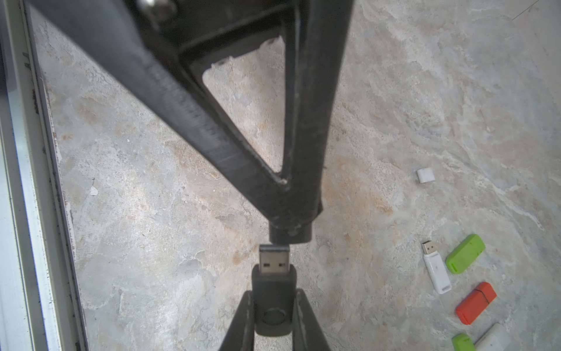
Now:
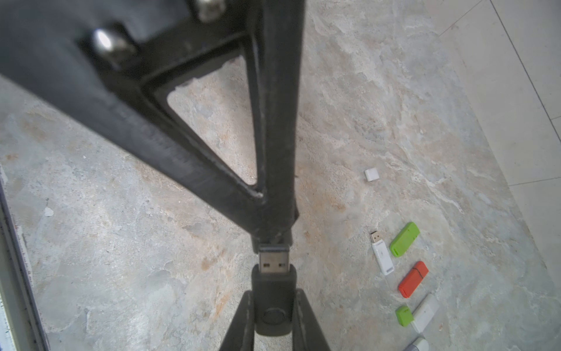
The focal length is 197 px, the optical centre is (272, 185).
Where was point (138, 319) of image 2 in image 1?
[168, 307]
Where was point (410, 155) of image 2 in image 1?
[473, 156]
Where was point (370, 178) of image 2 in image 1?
[423, 179]
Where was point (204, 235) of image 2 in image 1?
[237, 227]
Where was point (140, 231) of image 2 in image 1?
[175, 217]
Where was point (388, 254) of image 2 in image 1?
[444, 270]
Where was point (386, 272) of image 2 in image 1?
[441, 290]
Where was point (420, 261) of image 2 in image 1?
[485, 283]
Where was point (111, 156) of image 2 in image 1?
[152, 140]
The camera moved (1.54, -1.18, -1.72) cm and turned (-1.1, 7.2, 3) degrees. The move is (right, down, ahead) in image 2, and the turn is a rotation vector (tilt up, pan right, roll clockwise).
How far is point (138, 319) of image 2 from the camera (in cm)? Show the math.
In image 1: (168, 307)
Lens distortion: small, but non-square pixels can throw off triangulation
Estimated depth ~ 18.8 cm
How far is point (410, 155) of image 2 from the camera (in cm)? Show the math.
In image 1: (473, 156)
Lens distortion: small
With the camera's turn undone = (473, 156) rotated by (1.1, -7.2, -3) degrees = (427, 147)
Parallax in x = 427 - 410 = 17 px
Pixels from centre = 427 - 272 = 155 px
Depth = (focal length * move right - pixels from centre * move ahead) / parallax = (197 * 1.54 - 155 * (-1.72)) / 17 = (303.38 - (-266.6)) / 17 = 569.98 / 17 = 33.5 cm
